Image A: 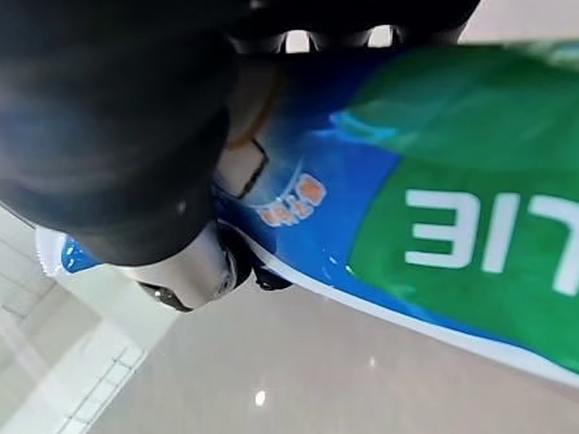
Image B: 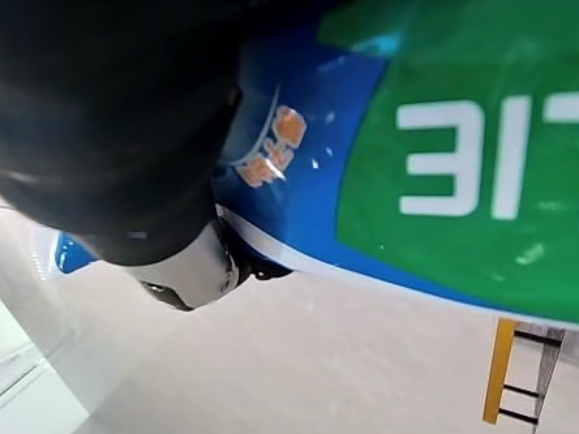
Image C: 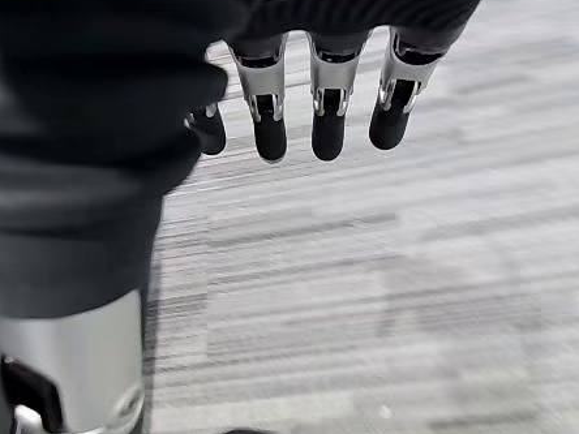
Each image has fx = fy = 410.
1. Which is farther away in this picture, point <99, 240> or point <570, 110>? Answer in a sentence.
The more distant is point <570, 110>.
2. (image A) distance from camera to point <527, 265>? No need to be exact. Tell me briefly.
About 5 inches from the camera.
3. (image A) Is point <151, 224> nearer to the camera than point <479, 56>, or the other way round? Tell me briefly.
Closer: point <151, 224>
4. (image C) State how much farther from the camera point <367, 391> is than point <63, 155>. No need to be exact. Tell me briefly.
Just about 20 inches.
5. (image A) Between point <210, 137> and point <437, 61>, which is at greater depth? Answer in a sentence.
Point <437, 61>, it's more distant.
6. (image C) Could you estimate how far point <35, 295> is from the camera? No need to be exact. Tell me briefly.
Estimated at 3 inches.
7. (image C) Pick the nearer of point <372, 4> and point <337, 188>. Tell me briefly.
point <372, 4>
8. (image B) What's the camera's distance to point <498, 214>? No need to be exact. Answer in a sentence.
It's 3 inches away.
